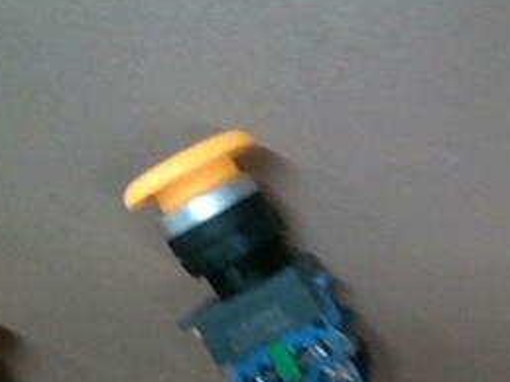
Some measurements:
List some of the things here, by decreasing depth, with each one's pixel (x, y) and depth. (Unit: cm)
black plastic part: [231, 329], 20.6 cm
black plastic part: [243, 247], 20.3 cm
yellow push button switch: [209, 164], 20.1 cm

